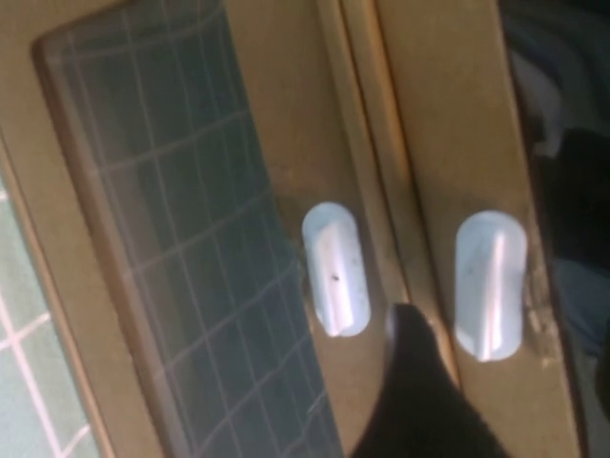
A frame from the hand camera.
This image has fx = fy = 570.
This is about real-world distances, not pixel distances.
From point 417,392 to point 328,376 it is 11.1 centimeters.
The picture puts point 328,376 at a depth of 18.7 centimeters.
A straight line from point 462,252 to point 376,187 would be 2.9 centimeters long.
